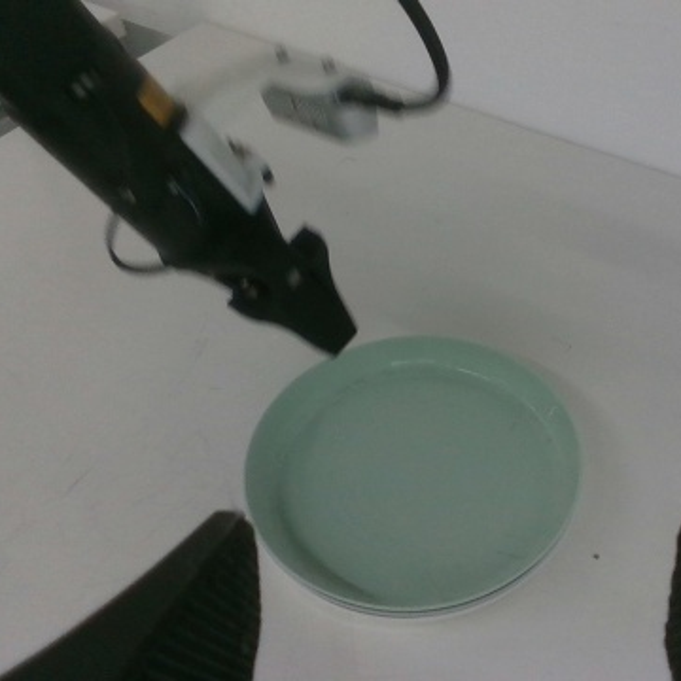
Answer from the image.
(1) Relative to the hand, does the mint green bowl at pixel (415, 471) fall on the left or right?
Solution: From what I can see, left.
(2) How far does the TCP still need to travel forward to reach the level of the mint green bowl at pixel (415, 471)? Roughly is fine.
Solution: Still 34 centimeters.
